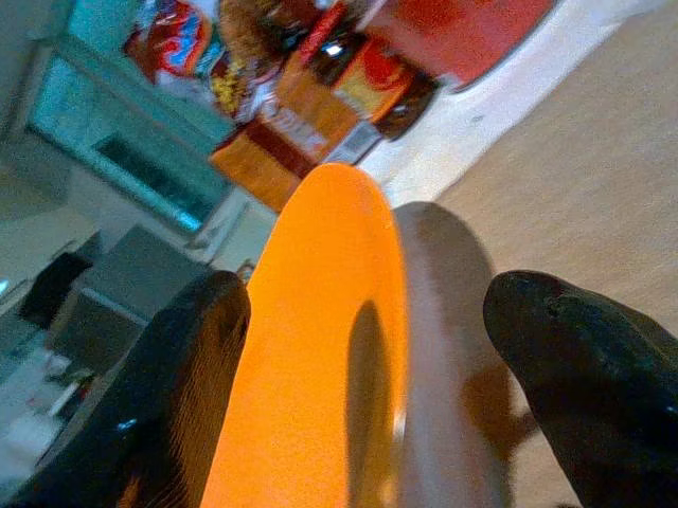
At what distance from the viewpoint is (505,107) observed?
225mm

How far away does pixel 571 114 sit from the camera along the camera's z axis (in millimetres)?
166

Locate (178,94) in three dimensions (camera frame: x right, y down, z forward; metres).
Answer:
(-0.175, -0.168, 0.458)

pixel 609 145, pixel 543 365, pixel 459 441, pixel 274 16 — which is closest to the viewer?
pixel 543 365

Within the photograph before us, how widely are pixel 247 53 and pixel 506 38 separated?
242mm

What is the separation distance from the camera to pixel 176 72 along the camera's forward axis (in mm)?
425

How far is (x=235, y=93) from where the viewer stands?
1.385 ft

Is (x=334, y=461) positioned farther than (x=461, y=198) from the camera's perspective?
No

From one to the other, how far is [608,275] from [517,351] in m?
0.037

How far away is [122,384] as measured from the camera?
6.0cm

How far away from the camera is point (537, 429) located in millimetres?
96

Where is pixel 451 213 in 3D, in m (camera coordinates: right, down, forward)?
(0.053, -0.017, 0.199)

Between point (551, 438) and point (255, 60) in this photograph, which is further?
point (255, 60)

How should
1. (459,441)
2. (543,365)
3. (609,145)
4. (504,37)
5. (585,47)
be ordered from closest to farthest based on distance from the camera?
(543,365) < (459,441) < (609,145) < (585,47) < (504,37)

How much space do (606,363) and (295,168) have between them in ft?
1.366

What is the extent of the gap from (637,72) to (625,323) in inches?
4.91

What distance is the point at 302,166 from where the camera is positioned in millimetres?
453

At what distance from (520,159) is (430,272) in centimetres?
6.1

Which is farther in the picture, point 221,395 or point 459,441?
point 459,441

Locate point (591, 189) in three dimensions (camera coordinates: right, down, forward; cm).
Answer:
(7.9, -1.8, 13.0)

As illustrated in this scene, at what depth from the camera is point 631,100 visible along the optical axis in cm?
14.0

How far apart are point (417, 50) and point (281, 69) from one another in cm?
16.9

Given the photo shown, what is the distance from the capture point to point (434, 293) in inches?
6.57
